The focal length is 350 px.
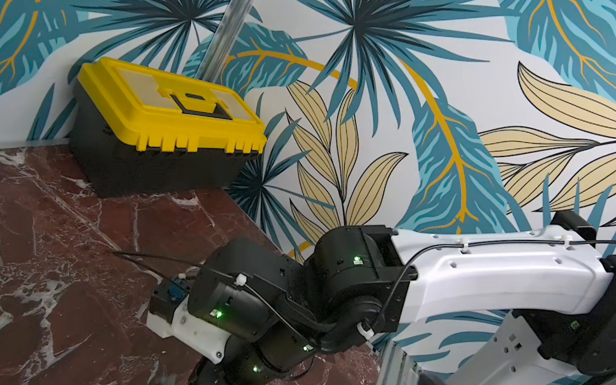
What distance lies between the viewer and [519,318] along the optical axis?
1.305ft

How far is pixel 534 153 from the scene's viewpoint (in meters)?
0.651

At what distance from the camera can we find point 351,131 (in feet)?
2.532

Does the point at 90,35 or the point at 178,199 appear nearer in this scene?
the point at 90,35

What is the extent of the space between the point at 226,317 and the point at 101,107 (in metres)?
0.435

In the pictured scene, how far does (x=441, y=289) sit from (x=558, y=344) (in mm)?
164

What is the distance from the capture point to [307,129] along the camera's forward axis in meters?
0.811

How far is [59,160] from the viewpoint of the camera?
60.1cm

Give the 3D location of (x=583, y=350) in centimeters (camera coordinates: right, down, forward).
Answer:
(25.2, 13.5, 33.2)

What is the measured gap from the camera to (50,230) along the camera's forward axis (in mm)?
499

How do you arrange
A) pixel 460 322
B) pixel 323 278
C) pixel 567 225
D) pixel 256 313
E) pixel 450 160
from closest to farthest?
pixel 256 313, pixel 323 278, pixel 567 225, pixel 450 160, pixel 460 322

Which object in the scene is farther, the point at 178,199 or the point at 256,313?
the point at 178,199

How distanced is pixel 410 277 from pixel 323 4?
25.13 inches

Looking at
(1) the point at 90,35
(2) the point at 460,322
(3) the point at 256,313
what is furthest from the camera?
(2) the point at 460,322

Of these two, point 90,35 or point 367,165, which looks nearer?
point 90,35

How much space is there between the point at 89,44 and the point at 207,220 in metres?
0.370

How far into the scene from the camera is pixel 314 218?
84.8 centimetres

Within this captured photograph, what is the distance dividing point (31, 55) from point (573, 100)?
0.888m

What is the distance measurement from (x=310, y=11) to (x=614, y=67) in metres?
0.549

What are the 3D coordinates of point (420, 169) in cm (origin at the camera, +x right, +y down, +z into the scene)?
(22.9, -4.3, 73.2)

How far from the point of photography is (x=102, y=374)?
413 mm

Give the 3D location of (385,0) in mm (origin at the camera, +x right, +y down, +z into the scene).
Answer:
(152, -354, 697)

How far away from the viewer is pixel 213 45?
839 millimetres
